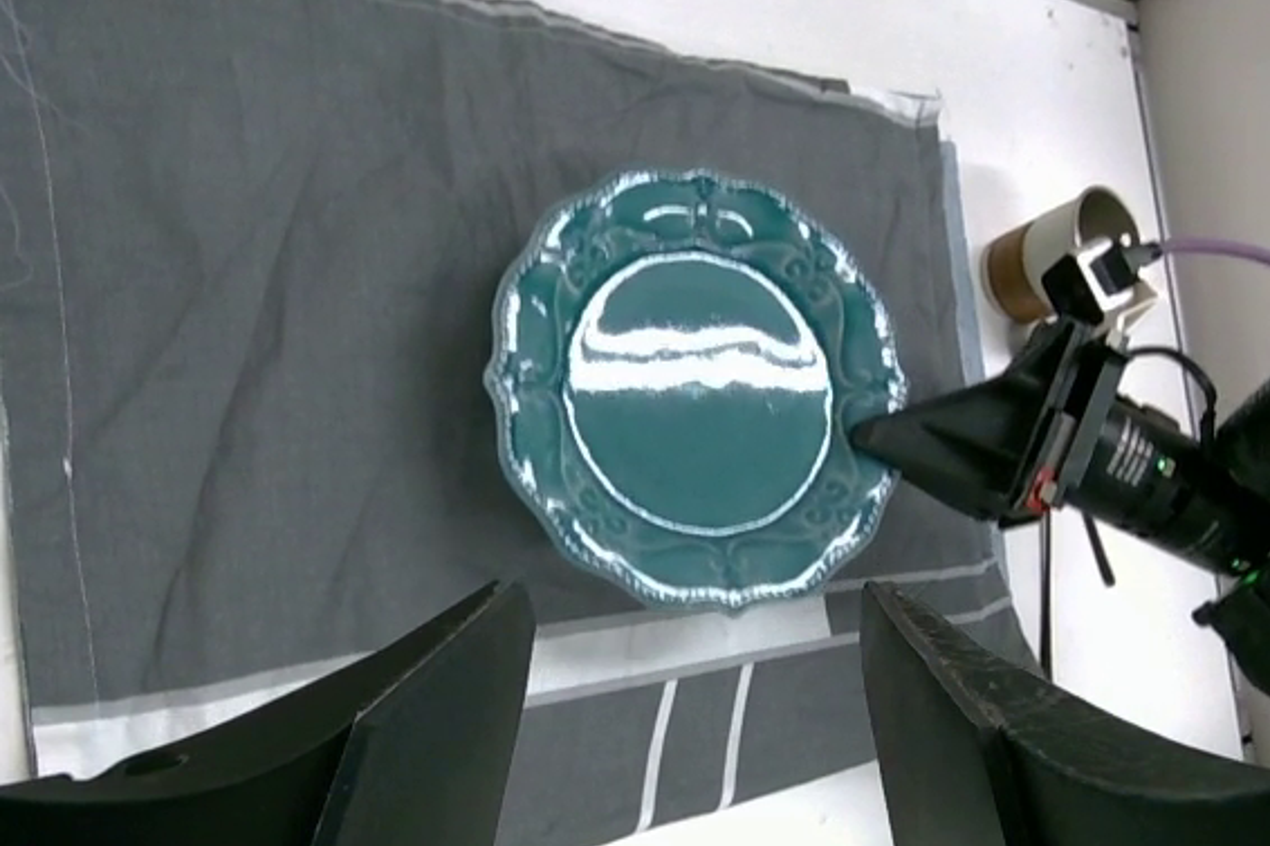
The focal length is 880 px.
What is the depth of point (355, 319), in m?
0.387
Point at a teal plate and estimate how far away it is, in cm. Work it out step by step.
Pixel: (696, 353)
Edges: (663, 605), (724, 179)
Span in the image = √((724 - 663)² + (605 - 179)²) = 430 px
Actual span ≈ 20.0 cm
Depth = focal length · actual span / span in the image = 880 · 20.0 / 430 = 40.9 cm
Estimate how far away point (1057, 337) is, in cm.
41.7
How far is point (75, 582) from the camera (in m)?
0.324
